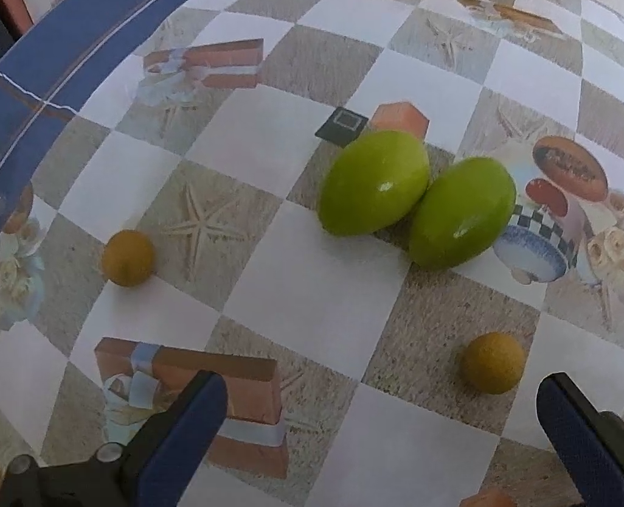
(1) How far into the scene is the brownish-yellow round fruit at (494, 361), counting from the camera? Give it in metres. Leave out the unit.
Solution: 0.125
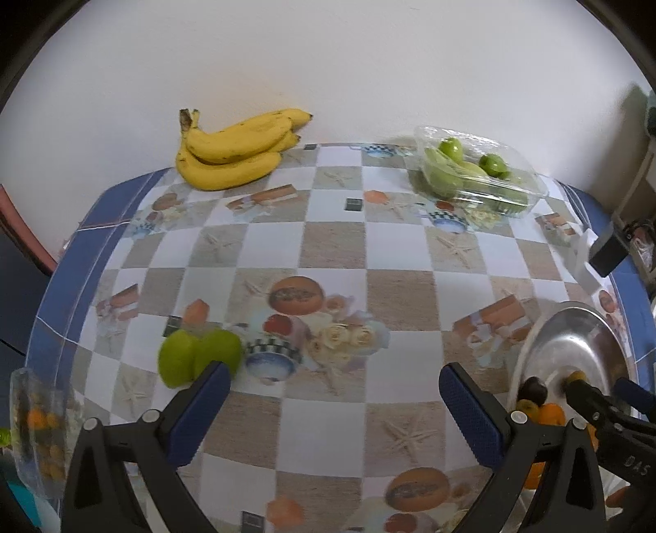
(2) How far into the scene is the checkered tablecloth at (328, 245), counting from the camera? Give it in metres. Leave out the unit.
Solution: 0.259
